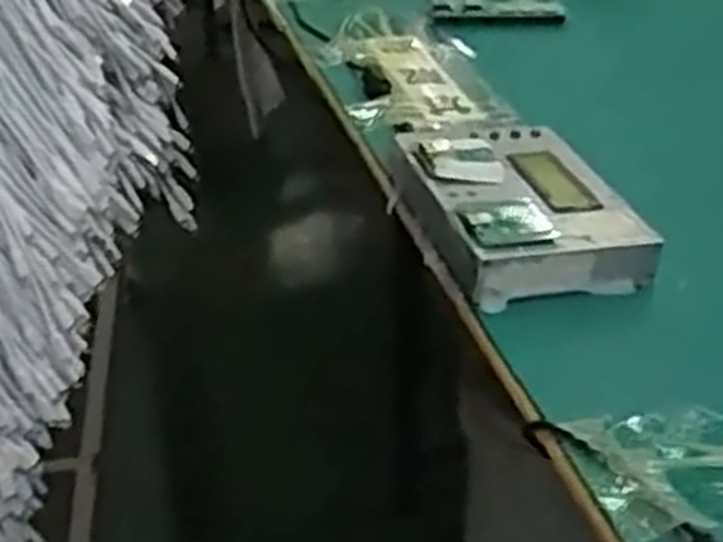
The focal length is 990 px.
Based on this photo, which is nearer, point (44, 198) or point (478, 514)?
point (44, 198)

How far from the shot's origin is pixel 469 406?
102.9cm

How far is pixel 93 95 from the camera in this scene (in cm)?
74.2

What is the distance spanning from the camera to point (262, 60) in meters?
2.155

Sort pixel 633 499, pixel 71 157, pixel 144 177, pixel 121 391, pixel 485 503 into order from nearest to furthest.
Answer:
pixel 633 499 < pixel 71 157 < pixel 144 177 < pixel 485 503 < pixel 121 391

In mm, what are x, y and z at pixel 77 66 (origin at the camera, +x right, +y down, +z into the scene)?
(-204, -147, 730)

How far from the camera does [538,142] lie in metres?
0.548

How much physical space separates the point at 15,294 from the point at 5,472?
11.0 centimetres

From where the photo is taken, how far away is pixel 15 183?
0.627 meters

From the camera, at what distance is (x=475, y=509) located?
107.7cm

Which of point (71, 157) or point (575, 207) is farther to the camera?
point (71, 157)

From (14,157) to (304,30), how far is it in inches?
9.79

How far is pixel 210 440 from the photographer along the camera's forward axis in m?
1.558

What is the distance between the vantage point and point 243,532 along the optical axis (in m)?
1.393

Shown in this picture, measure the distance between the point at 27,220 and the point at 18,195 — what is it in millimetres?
16

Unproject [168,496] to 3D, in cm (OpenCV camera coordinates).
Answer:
(-28.3, 33.2, 146.6)

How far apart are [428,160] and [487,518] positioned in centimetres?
64.5

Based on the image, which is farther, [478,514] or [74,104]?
[478,514]

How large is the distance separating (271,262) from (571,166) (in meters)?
1.589

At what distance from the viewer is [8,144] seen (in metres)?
0.628

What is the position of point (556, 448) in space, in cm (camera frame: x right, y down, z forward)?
(7.4, 6.8, 37.4)

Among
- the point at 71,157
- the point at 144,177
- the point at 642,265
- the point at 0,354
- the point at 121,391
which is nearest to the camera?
the point at 642,265

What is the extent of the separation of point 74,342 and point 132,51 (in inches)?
9.76
